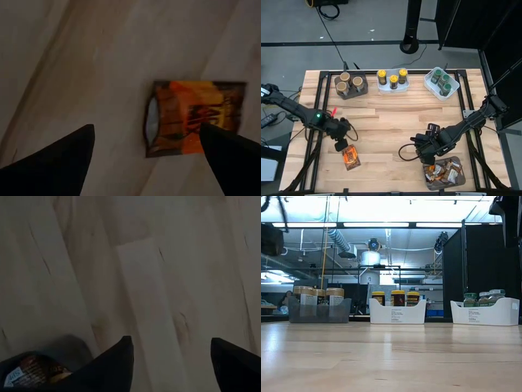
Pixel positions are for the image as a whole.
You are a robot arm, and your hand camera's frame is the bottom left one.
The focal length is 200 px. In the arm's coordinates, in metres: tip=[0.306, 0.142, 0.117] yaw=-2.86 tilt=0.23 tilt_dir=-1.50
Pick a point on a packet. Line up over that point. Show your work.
Packet: at (30, 373)
Spot straight below the gripper: (160, 310)
Offset right in the picture ≈ -0.126 m
Offset up in the picture ≈ -0.053 m
Picture right, in the arm's axes = (cos(yaw), sin(yaw)) = (cos(-2.86), sin(-2.86)) = (-0.961, -0.278)
Picture up, in the arm's axes = (-sin(yaw), cos(yaw)) = (0.278, -0.961)
Move = offset right * picture right + offset up * picture up = -0.126 * (-0.961, -0.278) + (-0.053) * (0.278, -0.961) = (0.106, 0.086) m
Goal = tip + move = (0.306, 0.142) + (0.106, 0.086) = (0.412, 0.228) m
Length of the move = sqrt(0.106^2 + 0.086^2) = 0.136 m
Lined up before the move (within 0.02 m)? 0.136 >= 0.02, so no
